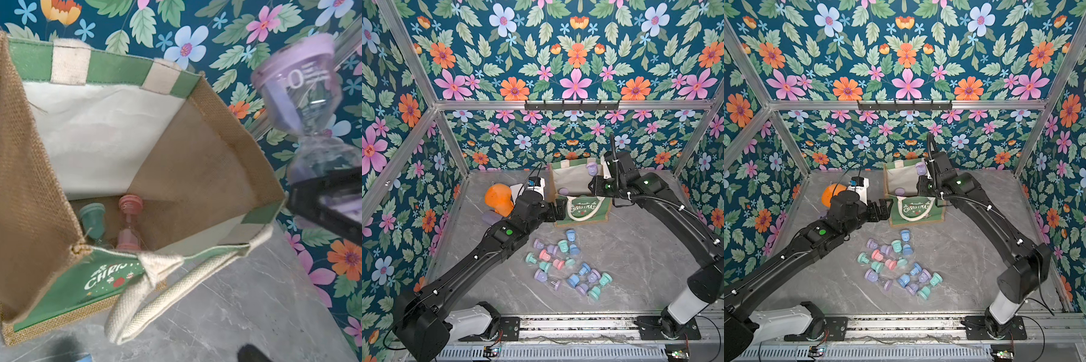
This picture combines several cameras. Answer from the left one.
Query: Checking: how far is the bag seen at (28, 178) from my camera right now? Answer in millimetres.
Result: 153 millimetres, roughly.
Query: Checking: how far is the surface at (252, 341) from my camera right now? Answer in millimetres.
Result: 489 millimetres, roughly.
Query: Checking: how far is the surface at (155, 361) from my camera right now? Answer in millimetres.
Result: 361 millimetres, roughly.
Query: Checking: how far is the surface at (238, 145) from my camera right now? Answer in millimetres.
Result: 335 millimetres, roughly.
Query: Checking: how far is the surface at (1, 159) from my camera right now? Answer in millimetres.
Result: 177 millimetres, roughly.
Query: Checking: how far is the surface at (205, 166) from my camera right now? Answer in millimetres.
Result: 367 millimetres, roughly.
